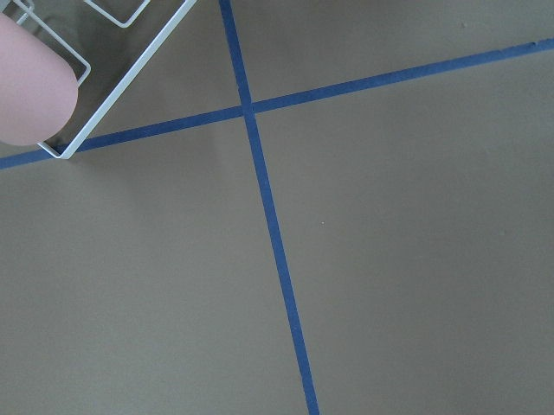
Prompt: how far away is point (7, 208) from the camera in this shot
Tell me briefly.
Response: Point (7, 208) has a depth from the camera of 0.366 m.

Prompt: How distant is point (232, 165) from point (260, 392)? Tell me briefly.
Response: The straight-line distance between point (260, 392) and point (232, 165) is 0.215 m.

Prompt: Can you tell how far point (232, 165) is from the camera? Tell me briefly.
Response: Judging by eye, point (232, 165) is 0.366 m from the camera.

